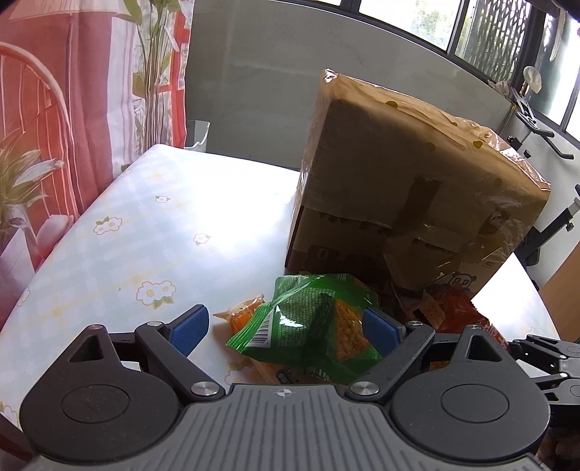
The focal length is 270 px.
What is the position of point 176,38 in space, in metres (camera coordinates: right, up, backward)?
(-0.273, 0.527, -0.503)

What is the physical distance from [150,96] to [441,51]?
1.696 meters

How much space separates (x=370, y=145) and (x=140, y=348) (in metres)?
0.219

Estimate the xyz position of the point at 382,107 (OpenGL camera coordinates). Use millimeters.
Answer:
(80, 113, -191)

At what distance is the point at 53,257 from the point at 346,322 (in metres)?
0.359

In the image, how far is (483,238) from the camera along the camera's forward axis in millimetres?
256

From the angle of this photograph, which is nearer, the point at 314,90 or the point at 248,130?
the point at 314,90

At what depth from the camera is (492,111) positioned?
1312 mm

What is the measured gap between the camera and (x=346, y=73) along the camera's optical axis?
122.2cm

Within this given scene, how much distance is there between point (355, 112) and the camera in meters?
0.197

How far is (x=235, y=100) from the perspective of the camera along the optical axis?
1.306 metres

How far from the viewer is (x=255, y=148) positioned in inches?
59.65

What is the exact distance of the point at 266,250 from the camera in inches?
13.94

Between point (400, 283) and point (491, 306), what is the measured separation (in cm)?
26.7

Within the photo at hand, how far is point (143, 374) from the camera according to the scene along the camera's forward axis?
0.201 ft

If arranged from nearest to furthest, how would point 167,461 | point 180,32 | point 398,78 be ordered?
point 167,461
point 180,32
point 398,78

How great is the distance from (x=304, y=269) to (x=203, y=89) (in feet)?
4.395

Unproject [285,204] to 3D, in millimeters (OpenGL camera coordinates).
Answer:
(3, 66, -439)

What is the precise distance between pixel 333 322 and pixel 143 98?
0.586m

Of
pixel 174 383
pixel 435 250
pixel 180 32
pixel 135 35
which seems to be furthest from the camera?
pixel 180 32

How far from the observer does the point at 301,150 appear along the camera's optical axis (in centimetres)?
153.9

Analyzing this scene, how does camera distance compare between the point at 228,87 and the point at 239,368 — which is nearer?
the point at 239,368

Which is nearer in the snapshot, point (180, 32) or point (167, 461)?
point (167, 461)
